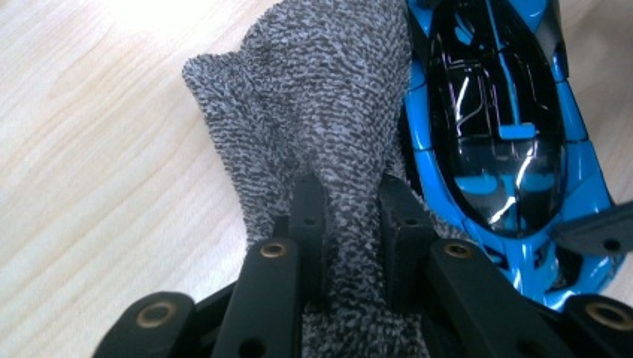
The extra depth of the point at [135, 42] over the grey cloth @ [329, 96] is 7 centimeters.
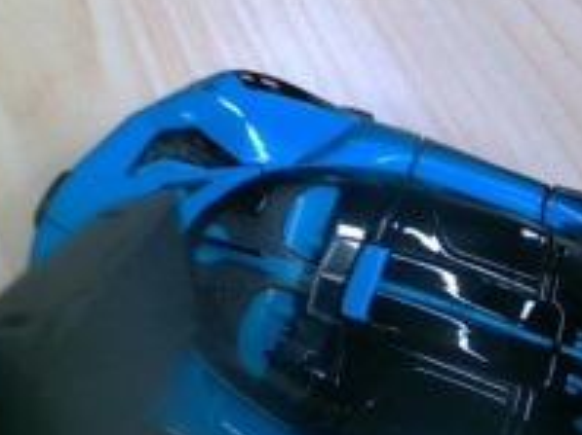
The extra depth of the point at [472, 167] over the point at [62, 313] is 4 centimeters.
